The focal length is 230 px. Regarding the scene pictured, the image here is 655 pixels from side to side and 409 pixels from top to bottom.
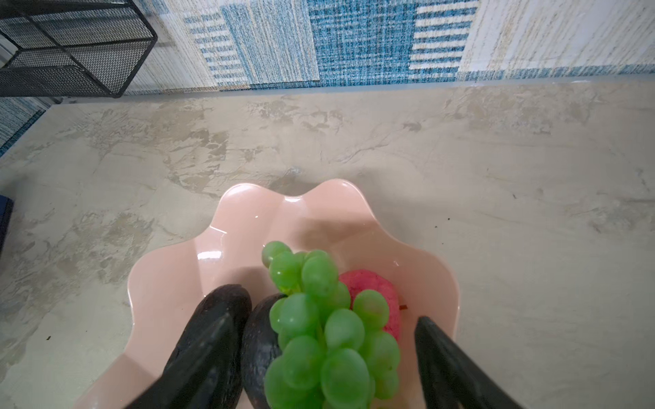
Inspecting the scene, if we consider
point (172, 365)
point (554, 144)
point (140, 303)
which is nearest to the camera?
point (172, 365)

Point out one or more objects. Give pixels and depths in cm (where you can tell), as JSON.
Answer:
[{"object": "pale pink scalloped fruit bowl", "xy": [247, 202], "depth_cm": 22.4}, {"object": "red apple", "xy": [369, 282]}]

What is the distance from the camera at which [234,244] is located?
0.231 m

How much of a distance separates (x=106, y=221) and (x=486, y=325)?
0.455m

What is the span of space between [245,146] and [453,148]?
0.916 ft

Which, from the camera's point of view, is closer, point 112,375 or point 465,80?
point 112,375

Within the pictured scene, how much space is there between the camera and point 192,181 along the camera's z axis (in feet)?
1.068

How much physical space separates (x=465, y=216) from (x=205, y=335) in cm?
24.2

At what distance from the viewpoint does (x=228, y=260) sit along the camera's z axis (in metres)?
0.229

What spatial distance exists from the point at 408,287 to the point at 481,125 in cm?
22.7

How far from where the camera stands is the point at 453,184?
252 mm

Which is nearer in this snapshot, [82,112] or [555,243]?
[555,243]

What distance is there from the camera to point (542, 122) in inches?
10.63

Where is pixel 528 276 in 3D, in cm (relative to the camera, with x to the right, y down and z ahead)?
(17.8, 6.0, 19.9)

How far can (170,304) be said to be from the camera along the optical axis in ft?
0.665

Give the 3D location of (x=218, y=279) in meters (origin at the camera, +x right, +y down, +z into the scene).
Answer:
(-0.103, 0.070, 0.225)

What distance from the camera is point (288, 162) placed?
31.2 cm

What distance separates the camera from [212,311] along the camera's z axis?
0.172m
